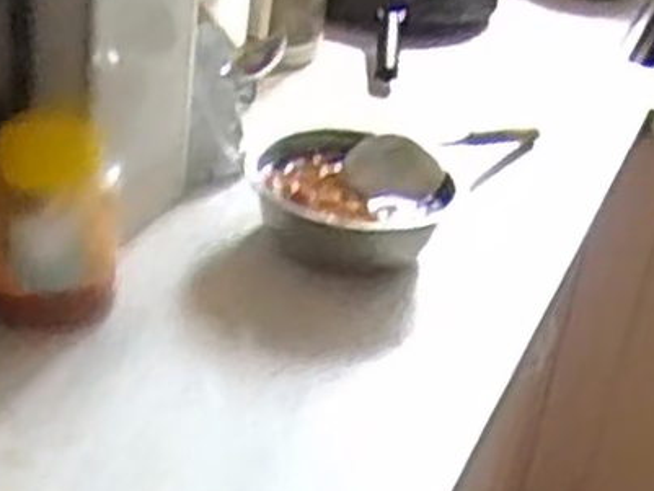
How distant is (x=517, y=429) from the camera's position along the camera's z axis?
5.946 ft

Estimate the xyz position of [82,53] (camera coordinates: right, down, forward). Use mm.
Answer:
(-201, -158, 1013)

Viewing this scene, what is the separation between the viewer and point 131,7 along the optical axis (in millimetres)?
1167

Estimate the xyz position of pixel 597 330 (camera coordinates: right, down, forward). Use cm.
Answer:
(40.0, 12.7, 184.6)

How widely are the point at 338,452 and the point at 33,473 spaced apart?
0.232 metres

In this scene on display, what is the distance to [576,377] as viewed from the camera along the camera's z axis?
6.218ft

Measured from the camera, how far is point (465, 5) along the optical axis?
172.8 centimetres

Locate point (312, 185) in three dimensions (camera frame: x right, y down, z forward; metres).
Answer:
(-0.015, -0.057, 1.185)

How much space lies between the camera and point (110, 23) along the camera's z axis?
1.176 meters

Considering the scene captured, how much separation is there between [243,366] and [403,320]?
17.6 centimetres

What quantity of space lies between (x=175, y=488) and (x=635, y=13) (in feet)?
4.285

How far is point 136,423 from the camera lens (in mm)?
938

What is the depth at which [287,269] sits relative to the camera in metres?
1.163

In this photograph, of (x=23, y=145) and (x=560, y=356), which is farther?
(x=560, y=356)

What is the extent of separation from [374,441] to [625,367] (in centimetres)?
98.9

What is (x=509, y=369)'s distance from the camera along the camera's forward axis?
105.5 centimetres

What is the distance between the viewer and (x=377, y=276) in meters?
1.132

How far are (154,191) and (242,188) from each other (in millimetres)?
91

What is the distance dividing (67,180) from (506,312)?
426 mm
